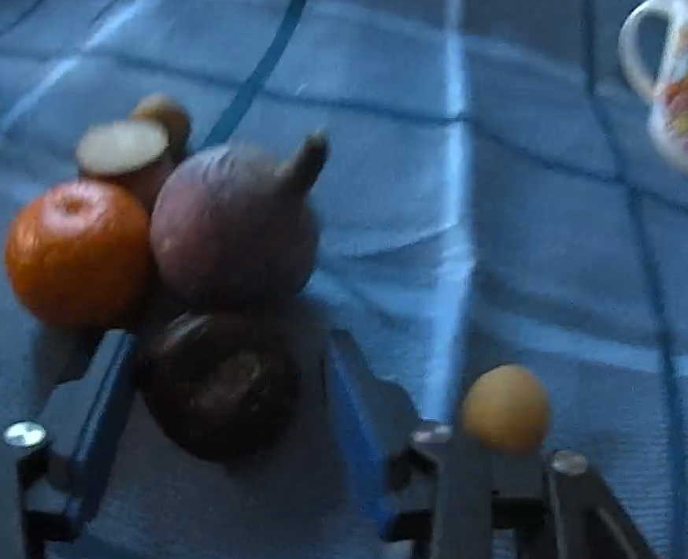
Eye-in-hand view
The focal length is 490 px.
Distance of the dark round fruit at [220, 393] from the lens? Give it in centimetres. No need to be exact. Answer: 11 centimetres.
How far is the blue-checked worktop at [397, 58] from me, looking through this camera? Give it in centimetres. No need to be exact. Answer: 26 centimetres.
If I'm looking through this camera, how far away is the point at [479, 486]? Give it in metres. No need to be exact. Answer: 0.07 metres.
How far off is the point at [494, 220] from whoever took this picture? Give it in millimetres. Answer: 187 millimetres.
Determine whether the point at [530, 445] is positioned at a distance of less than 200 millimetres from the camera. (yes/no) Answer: Yes.
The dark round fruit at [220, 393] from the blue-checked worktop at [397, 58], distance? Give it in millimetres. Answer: 222 millimetres.
